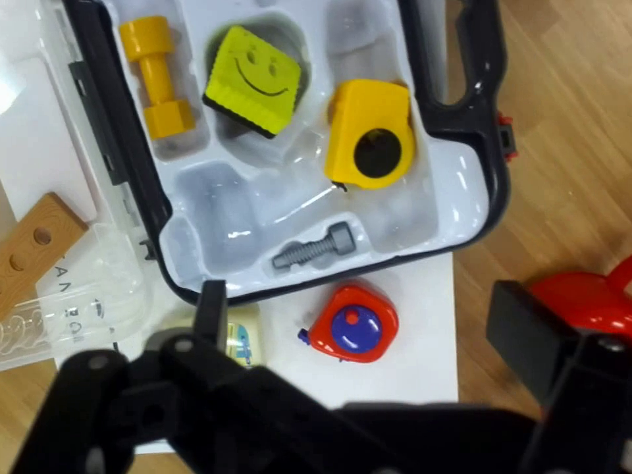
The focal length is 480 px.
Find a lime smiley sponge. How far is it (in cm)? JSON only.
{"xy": [253, 79], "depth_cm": 27.8}
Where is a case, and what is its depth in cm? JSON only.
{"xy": [239, 198], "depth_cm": 33.2}
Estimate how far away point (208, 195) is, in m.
0.329
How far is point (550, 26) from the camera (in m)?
0.404
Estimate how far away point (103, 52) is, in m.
0.296
